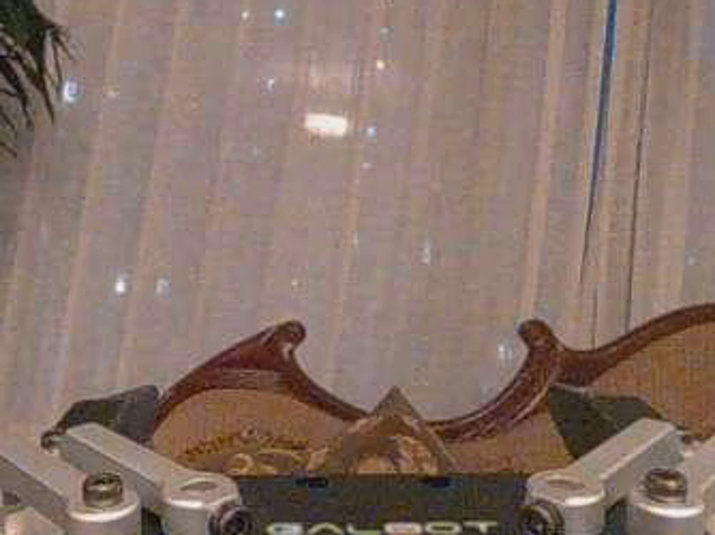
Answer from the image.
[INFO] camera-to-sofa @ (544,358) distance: 202 cm
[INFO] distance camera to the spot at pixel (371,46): 258 cm
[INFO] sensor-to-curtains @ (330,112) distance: 257 cm
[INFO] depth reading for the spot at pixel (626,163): 269 cm
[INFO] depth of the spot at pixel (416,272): 260 cm
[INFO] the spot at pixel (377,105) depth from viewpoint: 258 cm
